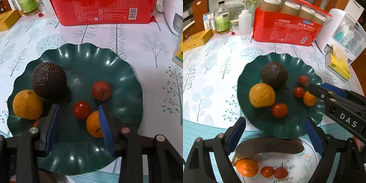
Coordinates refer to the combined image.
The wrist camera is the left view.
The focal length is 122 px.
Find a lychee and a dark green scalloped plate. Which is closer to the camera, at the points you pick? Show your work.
Lychee: pixel (101, 91), depth ≈ 18.2 cm
Dark green scalloped plate: pixel (120, 66), depth ≈ 20.9 cm
Depths: 18.2 < 20.9
Answer: lychee
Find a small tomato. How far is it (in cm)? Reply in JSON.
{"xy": [81, 109], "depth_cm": 17.2}
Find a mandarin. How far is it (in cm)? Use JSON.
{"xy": [92, 126], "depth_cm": 15.2}
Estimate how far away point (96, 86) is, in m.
0.19
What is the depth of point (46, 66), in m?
0.18
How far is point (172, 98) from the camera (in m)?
0.17
